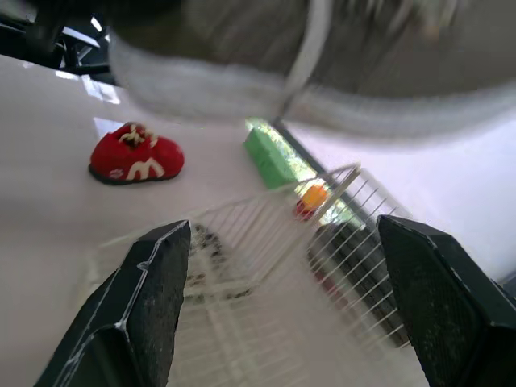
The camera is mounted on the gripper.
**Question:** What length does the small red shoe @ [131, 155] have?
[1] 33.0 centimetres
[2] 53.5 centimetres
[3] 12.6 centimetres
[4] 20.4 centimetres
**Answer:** [3] 12.6 centimetres

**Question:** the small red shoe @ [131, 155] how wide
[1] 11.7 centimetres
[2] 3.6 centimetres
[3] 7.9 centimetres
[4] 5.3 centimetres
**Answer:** [3] 7.9 centimetres

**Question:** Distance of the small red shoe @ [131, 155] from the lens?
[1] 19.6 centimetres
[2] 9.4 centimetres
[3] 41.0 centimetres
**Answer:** [3] 41.0 centimetres

